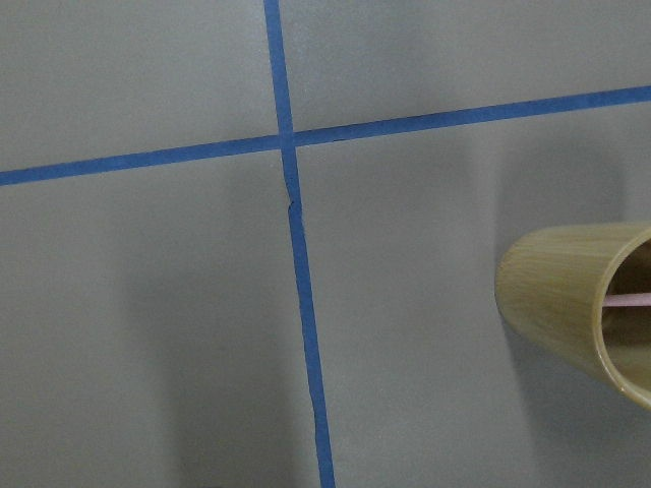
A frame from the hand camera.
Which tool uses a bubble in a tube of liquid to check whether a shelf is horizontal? A spirit level
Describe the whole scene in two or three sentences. A plain grey surface is crossed by thin blue lines that meet at a junction in the upper part of the view. At the right edge, a tan, cup-like container is partly in view with its open end facing right. Something thin and pink can be seen inside it.
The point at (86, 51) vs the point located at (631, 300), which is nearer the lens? the point located at (631, 300)
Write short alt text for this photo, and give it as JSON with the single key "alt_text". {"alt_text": "A tan cup-like container at the right edge of a grey surface marked with crossing blue lines"}
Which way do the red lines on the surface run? The lines are blue, not red; they cross each other.
